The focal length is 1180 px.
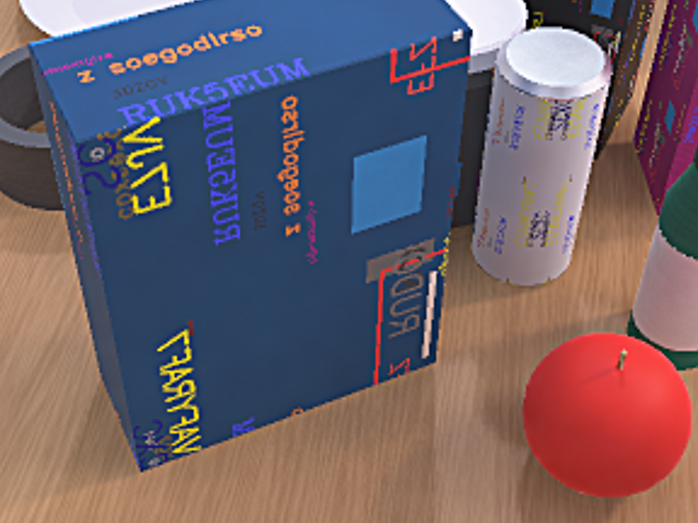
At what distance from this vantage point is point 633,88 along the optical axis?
0.734m

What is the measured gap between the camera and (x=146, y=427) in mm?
525

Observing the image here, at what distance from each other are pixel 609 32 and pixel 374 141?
0.754 ft

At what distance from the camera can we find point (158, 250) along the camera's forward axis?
1.484ft

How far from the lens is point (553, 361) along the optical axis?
0.523 m

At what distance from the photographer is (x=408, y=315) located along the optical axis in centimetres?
55.6

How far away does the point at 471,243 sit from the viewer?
65.3 centimetres

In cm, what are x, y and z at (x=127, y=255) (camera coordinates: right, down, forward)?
(-8.4, -0.2, 44.6)

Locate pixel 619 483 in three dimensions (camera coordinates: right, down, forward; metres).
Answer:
(0.115, 0.094, 0.508)

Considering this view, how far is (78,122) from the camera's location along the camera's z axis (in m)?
0.406

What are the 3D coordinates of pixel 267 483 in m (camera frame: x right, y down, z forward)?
(-0.038, 0.102, 0.545)

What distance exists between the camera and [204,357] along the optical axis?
0.509 meters

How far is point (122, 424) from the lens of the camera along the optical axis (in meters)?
0.558
